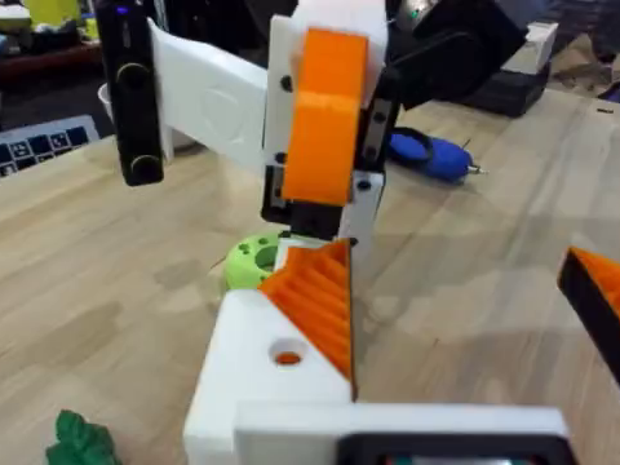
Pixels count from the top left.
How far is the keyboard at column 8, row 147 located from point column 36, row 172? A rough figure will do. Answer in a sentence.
It comes to 99 centimetres.
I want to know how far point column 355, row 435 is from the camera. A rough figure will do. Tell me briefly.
About 12 centimetres.
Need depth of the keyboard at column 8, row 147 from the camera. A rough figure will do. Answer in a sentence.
The keyboard at column 8, row 147 sits about 141 centimetres away.
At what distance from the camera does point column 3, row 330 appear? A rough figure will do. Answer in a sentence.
The depth is 39 centimetres.
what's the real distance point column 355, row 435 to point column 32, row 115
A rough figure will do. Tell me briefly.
About 354 centimetres, straight-line.
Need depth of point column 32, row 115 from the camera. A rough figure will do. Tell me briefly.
Depth: 310 centimetres.
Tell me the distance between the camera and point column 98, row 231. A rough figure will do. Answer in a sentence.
It's 49 centimetres away.
